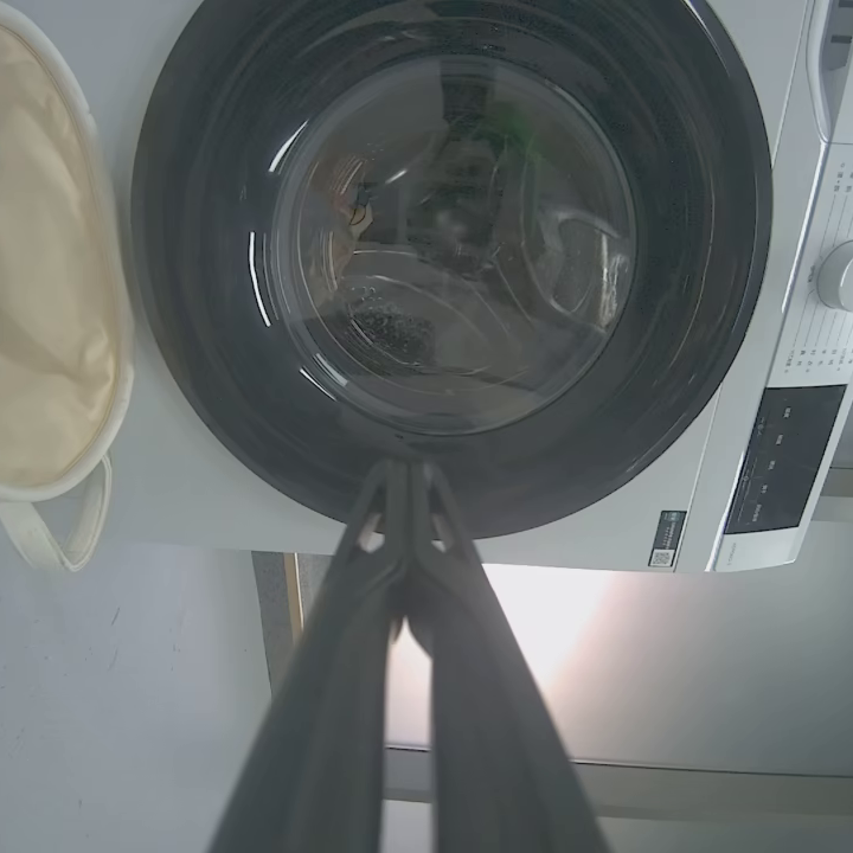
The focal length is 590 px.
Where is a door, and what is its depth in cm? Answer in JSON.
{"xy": [707, 238], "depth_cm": 42.7}
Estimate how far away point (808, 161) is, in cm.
42.6
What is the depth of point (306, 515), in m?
0.598
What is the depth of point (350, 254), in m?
0.513
